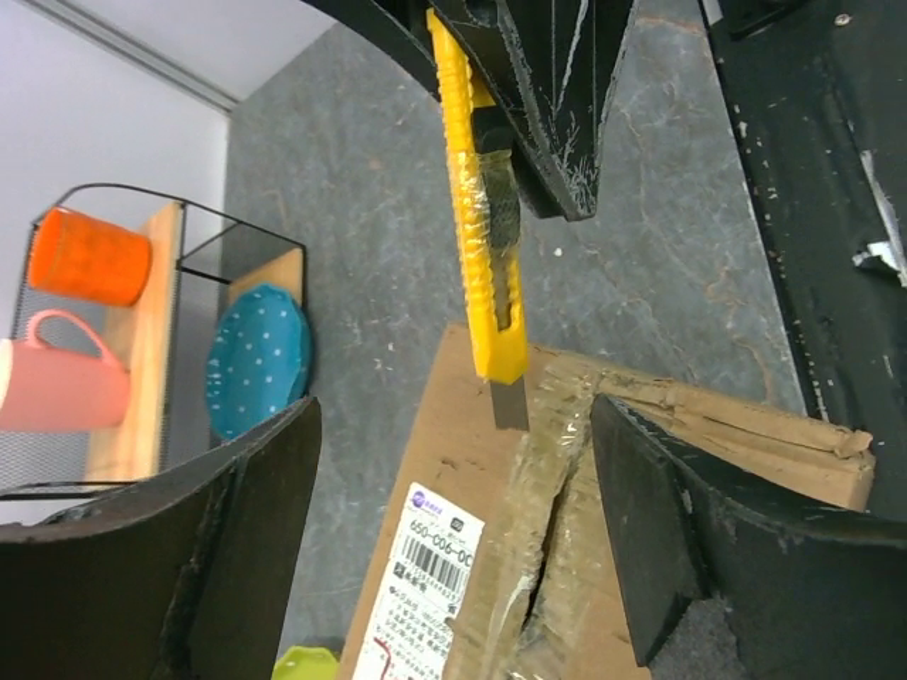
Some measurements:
1. In a camera frame with z pointing forward, is the z-offset from the yellow utility knife at x=483, y=184 to the white label at x=407, y=641 negative or positive?
positive
2. In image coordinates where y increases downward, which object has the bigger y value: the blade at x=508, y=397 or the yellow utility knife at x=483, y=184?
the blade
